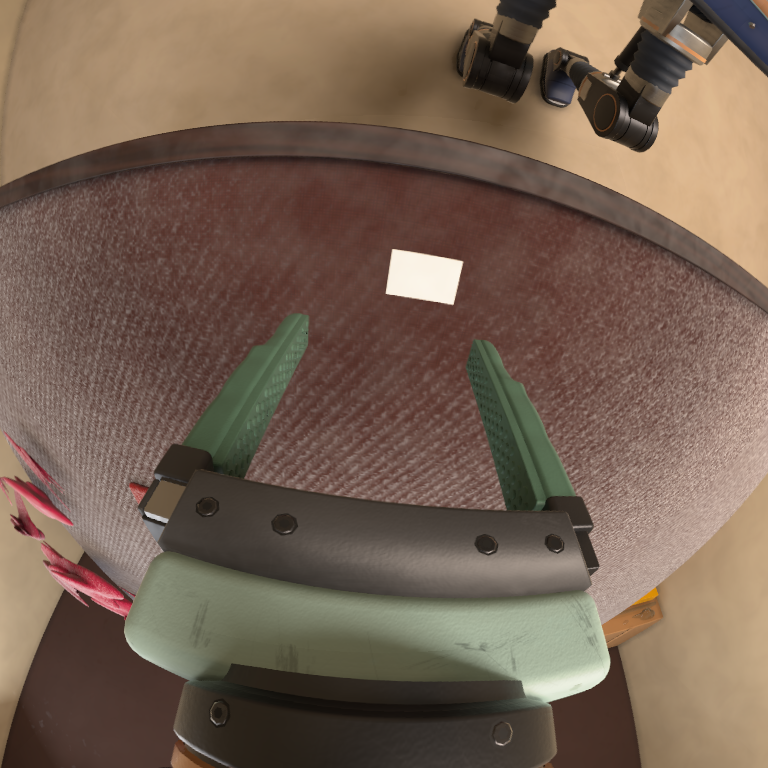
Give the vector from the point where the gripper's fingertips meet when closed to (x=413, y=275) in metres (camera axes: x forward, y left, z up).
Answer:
(0.111, -0.022, 0.070)

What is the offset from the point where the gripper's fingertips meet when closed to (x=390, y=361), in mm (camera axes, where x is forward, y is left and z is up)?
(158, -3, 0)

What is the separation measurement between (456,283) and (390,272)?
5.7 cm

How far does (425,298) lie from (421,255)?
38mm

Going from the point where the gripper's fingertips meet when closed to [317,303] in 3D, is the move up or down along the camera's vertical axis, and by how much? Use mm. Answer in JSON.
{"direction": "up", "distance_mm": 51}

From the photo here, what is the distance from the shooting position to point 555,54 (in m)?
0.533

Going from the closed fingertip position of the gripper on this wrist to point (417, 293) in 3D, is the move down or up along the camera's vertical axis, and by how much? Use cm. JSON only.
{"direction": "up", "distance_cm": 5.7}

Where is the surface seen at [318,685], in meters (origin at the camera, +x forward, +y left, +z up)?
(0.028, 0.007, -0.034)

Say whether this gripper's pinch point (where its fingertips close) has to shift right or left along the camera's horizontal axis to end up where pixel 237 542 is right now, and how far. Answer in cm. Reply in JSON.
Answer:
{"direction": "left", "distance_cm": 2.8}

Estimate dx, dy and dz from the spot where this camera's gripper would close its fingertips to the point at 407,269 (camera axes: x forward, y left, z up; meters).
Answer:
(0.109, -0.017, 0.075)

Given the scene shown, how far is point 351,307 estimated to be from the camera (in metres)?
0.297

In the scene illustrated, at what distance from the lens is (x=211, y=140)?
0.205 m

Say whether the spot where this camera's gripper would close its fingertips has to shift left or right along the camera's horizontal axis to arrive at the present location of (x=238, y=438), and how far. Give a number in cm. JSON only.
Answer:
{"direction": "left", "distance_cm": 4.3}

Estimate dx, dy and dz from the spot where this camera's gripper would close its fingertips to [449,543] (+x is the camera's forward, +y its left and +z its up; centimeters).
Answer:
(-11.0, -0.9, -5.0)

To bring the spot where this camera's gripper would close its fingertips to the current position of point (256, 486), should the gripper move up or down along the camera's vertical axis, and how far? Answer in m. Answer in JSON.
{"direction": "down", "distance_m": 0.041}

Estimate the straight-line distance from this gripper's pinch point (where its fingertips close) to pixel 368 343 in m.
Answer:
0.151

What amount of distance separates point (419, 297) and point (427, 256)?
0.037m

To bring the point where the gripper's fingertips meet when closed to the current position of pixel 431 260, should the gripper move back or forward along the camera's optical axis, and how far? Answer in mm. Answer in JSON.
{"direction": "forward", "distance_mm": 104}

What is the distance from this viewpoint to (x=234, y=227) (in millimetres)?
258

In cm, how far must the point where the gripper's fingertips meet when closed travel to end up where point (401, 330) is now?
14.4
